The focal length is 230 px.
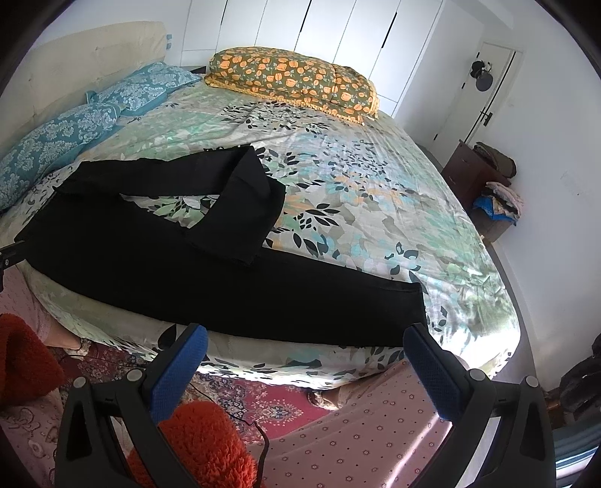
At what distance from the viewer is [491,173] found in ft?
4.547

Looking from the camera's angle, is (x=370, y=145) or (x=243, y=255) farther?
(x=370, y=145)

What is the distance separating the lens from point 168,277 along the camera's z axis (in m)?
0.300

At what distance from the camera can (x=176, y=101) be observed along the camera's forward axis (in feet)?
2.670

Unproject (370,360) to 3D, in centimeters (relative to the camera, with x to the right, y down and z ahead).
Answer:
(10.8, 16.7, 33.4)

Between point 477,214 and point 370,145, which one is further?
point 477,214

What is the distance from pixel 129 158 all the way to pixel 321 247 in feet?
1.927

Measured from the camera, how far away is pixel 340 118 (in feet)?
3.421

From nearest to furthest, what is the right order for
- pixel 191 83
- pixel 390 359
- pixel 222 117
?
pixel 390 359 → pixel 222 117 → pixel 191 83

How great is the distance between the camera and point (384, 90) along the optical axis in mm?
1899

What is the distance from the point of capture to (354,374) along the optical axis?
0.343 meters

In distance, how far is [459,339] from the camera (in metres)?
0.377

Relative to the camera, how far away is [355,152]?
2.592ft

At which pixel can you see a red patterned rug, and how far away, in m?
[271,398], 0.602 m

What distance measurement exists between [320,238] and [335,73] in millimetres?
1047

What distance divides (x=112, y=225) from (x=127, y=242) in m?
0.065

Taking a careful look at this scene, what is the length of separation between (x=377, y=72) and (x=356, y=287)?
8.160 feet

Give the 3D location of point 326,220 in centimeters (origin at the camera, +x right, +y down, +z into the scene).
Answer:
(5.1, -8.0, 50.5)
